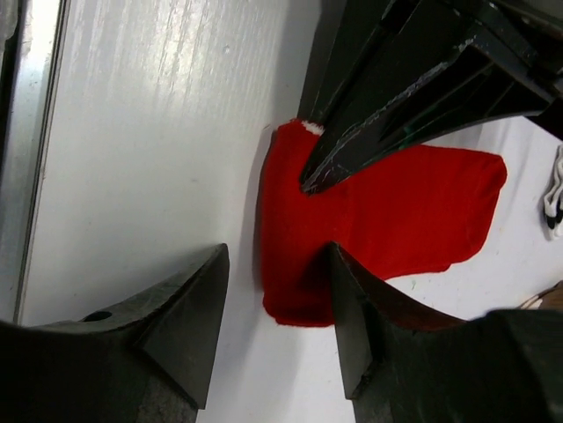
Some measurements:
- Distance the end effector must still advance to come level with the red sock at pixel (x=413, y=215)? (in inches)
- 1.9 in or so.
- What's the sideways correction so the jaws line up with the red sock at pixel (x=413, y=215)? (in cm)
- For the red sock at pixel (x=413, y=215): 7.9 cm to the right.
